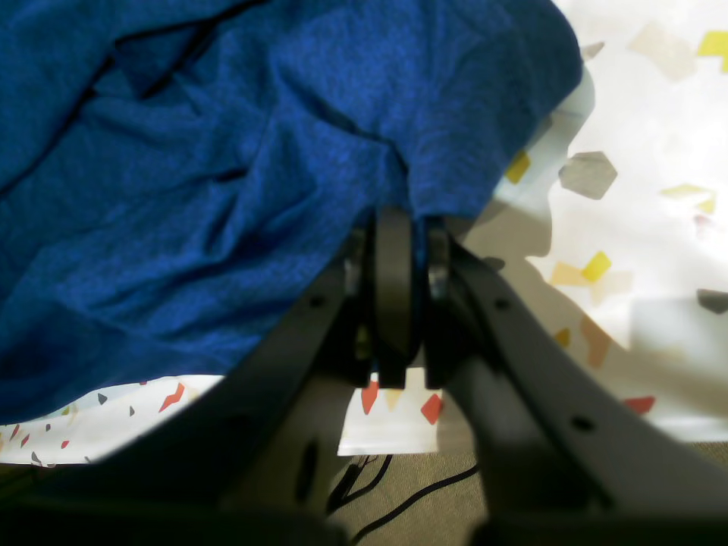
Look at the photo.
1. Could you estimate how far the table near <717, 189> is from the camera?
9.9 cm or so.
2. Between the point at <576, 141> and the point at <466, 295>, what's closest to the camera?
The point at <466, 295>.
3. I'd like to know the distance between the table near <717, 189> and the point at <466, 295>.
Roughly 7.8 cm in a straight line.
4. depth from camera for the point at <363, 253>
9.9 cm, roughly.
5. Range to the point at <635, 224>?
Its depth is about 11.1 cm.
